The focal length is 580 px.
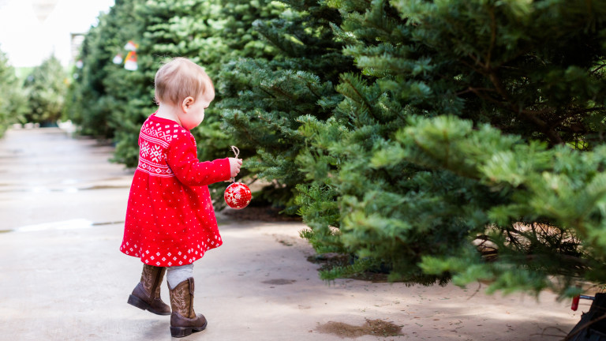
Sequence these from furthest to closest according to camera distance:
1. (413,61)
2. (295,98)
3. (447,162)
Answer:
(295,98) > (413,61) > (447,162)

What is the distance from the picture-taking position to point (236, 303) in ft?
13.2

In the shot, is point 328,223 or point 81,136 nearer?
point 328,223

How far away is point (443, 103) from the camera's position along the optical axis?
250 cm

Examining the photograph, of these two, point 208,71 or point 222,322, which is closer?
point 222,322

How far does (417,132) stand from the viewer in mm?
1943

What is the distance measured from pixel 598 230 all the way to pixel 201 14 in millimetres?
9475

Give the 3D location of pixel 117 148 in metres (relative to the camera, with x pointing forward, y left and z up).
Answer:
(13.32, 4.23, 0.49)

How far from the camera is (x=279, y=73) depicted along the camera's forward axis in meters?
4.14

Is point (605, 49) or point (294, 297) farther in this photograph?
point (294, 297)

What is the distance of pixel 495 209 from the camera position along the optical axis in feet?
6.39

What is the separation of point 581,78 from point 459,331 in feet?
5.78

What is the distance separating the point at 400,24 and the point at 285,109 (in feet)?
5.88

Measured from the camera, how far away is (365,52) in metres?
2.59

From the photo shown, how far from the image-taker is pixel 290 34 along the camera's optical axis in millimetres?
4934

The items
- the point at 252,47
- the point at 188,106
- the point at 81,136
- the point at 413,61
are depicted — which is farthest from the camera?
the point at 81,136

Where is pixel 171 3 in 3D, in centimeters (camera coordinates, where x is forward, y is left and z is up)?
(1091, 245, 311)

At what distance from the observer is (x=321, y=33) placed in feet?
16.0

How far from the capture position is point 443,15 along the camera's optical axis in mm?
2158

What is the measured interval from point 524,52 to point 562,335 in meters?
1.82

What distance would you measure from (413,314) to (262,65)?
2274mm

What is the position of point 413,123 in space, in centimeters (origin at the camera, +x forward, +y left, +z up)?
(212, -40, 17)

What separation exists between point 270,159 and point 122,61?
47.0 ft
